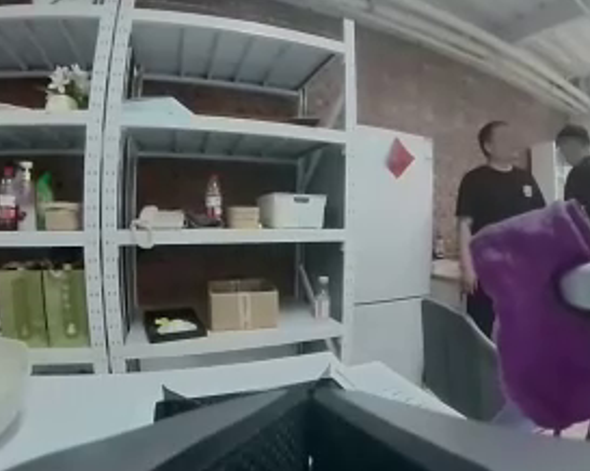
- I'd like to know which is nearer the camera: the surface at column 526, row 78 or the cloth near column 550, row 316.
- The cloth near column 550, row 316.
- Of the surface at column 394, row 210 and the surface at column 104, row 65, which sits deeper in the scene?
- The surface at column 394, row 210.
- Of the two, the surface at column 85, row 439 and the surface at column 52, row 400, which one is farther back?
- The surface at column 52, row 400.
- Estimate the camera's range to the surface at column 176, row 180. Report lengths in centimetres.
- 171 cm.
